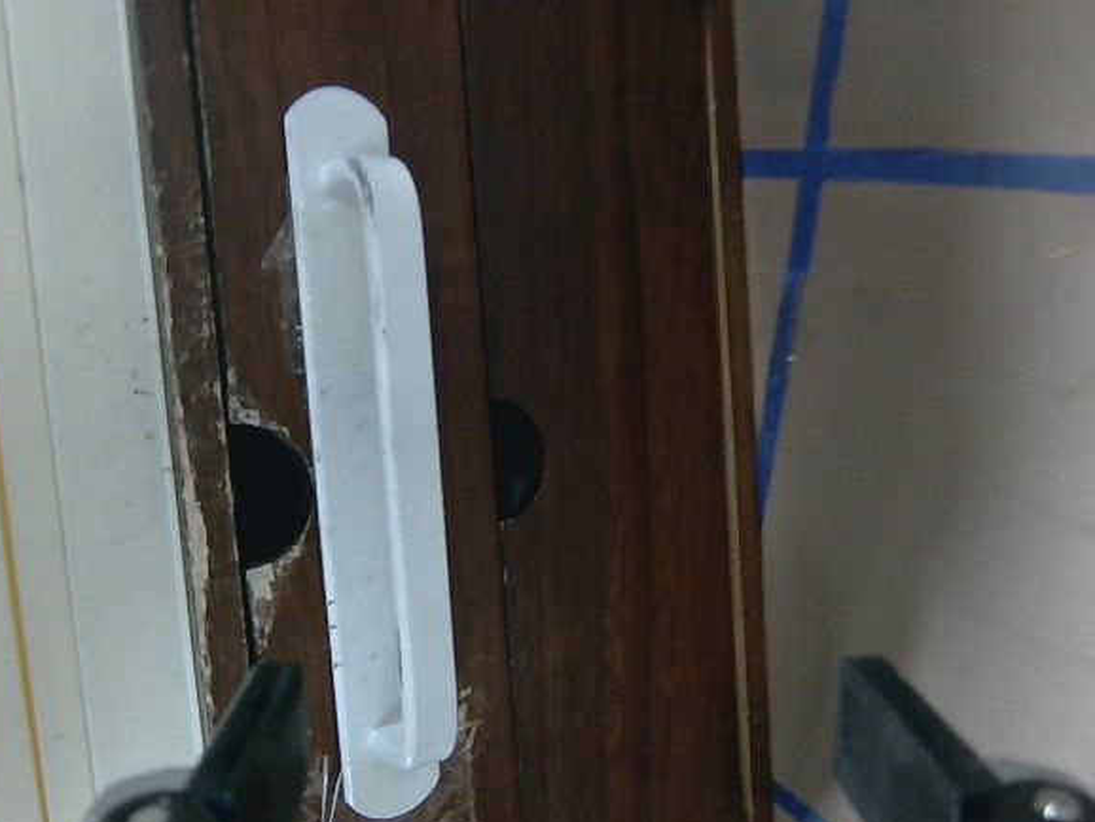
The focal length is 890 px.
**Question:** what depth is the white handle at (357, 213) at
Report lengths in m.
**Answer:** About 0.234 meters.

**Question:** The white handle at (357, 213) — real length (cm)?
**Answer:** It comes to about 20.1 centimeters.

